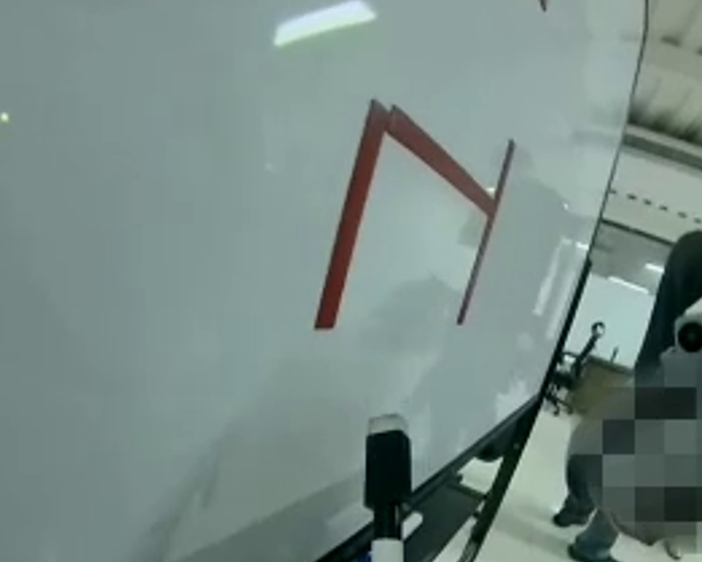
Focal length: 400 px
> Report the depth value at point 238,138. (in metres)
0.100
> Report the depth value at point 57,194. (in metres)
0.070
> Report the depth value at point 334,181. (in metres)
0.133
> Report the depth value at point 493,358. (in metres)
0.364
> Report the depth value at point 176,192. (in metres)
0.091
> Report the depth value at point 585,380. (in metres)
3.732
